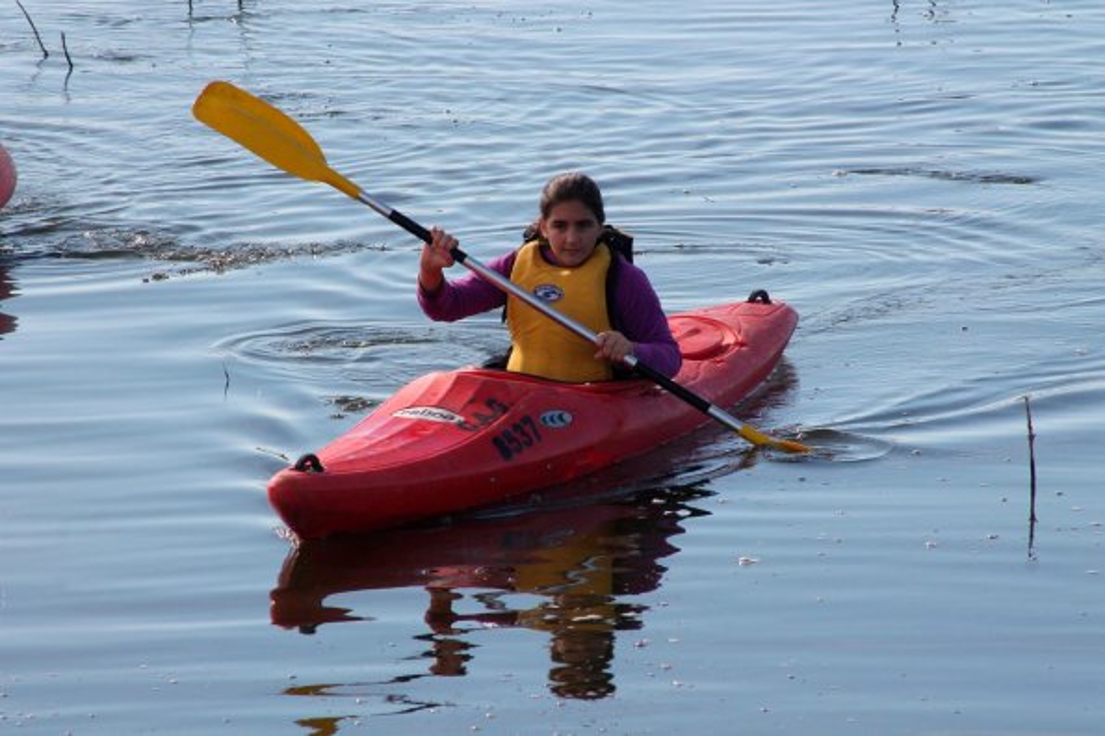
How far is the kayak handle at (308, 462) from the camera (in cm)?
1242.3
